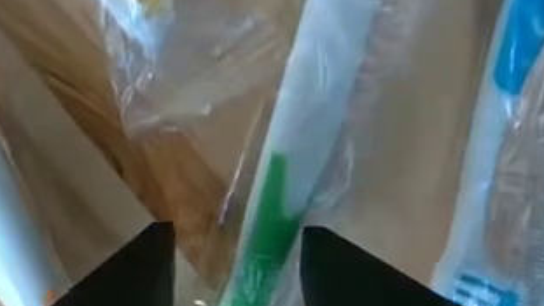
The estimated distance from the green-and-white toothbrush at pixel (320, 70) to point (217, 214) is thirty-five millimetres.
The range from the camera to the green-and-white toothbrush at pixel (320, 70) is one hundred nine millimetres.
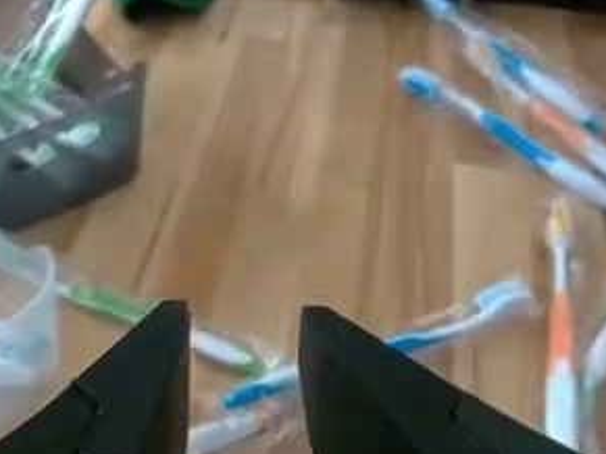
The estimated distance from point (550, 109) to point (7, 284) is three hundred eighty-eight millimetres.
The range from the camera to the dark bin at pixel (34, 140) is three hundred fifty-six millimetres.
